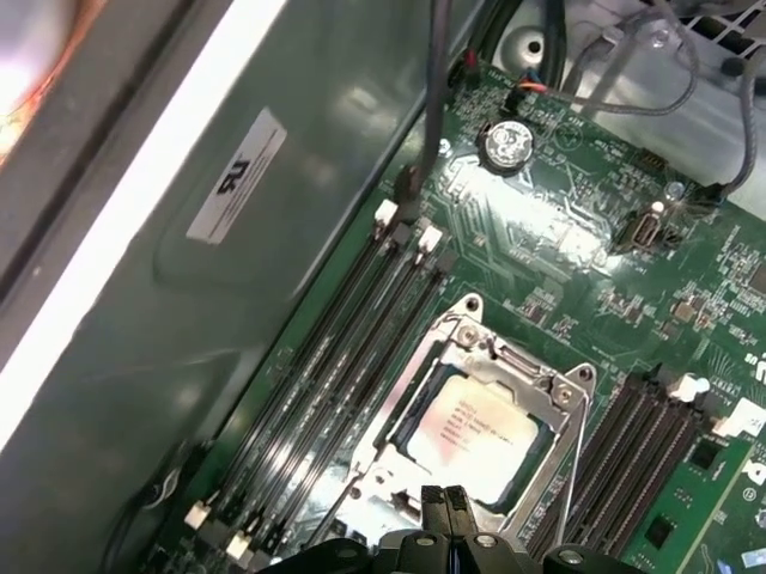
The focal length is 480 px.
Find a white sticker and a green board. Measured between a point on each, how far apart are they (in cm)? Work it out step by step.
White sticker: at (235, 185), depth ≈ 10.1 cm
Green board: at (530, 236), depth ≈ 20.4 cm
Offset across the image ≈ 9.4 cm
Depth offset = 20.4 − 10.1 = 10.3 cm
Straight-line distance = √(offset across the image² + depth offset²) = √(9.4² + 10.3²) = 13.9 cm
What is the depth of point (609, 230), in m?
0.202
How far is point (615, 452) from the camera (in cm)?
19.3
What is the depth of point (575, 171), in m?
0.205
